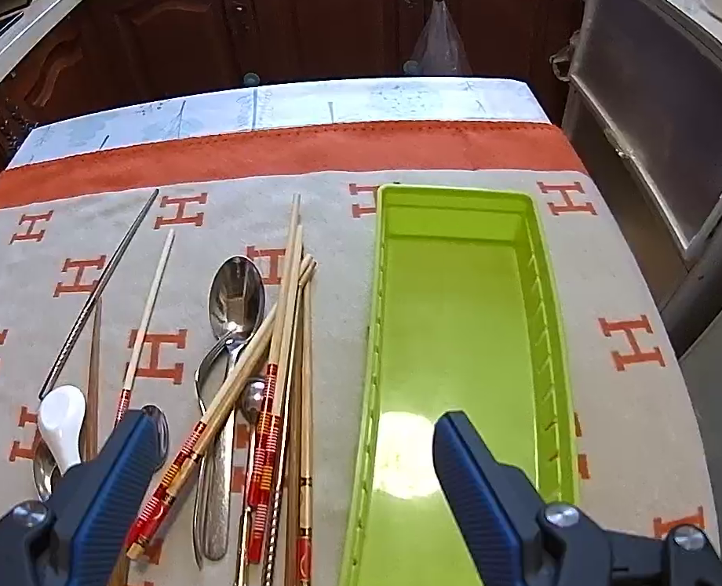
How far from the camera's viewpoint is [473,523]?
92 mm

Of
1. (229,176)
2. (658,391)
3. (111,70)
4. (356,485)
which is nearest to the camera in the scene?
(356,485)

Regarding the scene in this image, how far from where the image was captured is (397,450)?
0.278 meters

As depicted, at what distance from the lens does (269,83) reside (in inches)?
40.08

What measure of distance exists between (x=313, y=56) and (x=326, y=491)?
0.968m

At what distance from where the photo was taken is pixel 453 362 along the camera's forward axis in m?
0.313

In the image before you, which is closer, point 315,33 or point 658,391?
point 658,391

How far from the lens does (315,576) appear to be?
234 millimetres

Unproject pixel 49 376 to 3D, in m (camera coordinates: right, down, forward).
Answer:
(-0.233, 0.064, 0.304)

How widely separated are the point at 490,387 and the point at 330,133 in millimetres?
298

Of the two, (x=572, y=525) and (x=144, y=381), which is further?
(x=144, y=381)

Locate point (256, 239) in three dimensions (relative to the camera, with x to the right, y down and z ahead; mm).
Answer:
(-85, -44, 384)

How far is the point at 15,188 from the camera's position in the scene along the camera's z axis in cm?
44.9

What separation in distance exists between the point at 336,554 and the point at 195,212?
0.306 metres

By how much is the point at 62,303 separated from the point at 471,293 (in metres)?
0.331

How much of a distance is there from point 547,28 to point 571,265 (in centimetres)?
86.6

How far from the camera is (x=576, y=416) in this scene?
28.8 centimetres

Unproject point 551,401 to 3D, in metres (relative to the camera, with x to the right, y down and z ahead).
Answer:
(0.116, 0.064, 0.268)

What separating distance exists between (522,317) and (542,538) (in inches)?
10.53

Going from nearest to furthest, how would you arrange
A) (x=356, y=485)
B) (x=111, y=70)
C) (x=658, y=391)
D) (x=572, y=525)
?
(x=572, y=525) < (x=356, y=485) < (x=658, y=391) < (x=111, y=70)

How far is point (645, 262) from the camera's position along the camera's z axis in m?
0.805

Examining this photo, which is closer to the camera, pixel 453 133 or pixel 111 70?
pixel 453 133

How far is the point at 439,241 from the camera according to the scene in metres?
0.375
